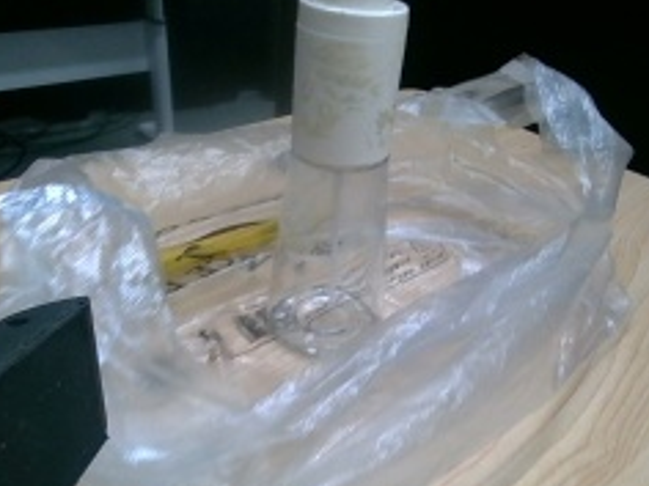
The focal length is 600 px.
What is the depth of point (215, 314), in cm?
32.6
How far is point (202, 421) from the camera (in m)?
0.20
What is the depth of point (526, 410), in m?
0.29
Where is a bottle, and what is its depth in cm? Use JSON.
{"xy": [325, 306], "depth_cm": 29.6}
